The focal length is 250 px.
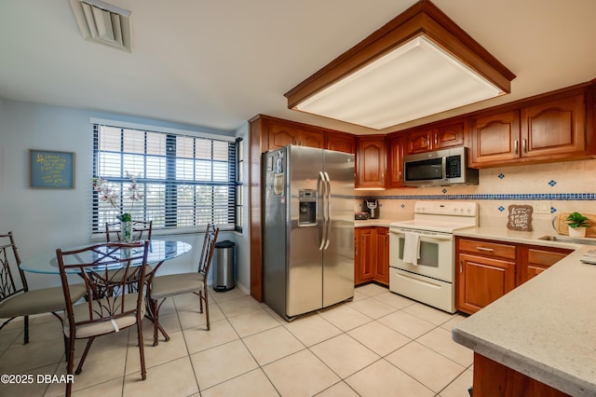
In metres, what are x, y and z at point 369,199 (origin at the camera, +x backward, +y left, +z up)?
(-4.29, -1.22, -0.02)

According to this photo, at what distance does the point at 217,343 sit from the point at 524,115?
3.67 m

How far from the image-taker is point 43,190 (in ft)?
8.87

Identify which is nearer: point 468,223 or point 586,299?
point 586,299

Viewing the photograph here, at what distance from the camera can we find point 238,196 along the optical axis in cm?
378

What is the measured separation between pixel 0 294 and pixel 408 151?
4.54 meters

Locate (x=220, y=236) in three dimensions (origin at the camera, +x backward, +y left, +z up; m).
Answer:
(-3.78, 1.18, -0.57)

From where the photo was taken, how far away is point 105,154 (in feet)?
9.77

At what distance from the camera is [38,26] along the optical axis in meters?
1.50

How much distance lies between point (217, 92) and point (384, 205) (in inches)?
120

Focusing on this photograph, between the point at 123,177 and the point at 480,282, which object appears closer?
the point at 480,282

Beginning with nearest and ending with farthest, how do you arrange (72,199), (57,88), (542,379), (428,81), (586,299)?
(542,379) < (586,299) < (428,81) < (57,88) < (72,199)

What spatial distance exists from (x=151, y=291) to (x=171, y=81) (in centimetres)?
190

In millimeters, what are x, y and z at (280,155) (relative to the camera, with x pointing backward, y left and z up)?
(-2719, 188, 471)

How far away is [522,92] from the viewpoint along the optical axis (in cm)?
234

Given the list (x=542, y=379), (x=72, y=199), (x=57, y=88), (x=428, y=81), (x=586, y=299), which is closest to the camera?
(x=542, y=379)

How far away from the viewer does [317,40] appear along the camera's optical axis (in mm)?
1619

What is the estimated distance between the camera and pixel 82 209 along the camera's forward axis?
9.41ft

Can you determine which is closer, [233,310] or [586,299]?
[586,299]

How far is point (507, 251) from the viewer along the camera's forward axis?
2.36 metres

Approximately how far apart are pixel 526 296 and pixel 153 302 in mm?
2653

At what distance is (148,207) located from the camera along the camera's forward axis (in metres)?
3.22

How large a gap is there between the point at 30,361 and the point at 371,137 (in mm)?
4358
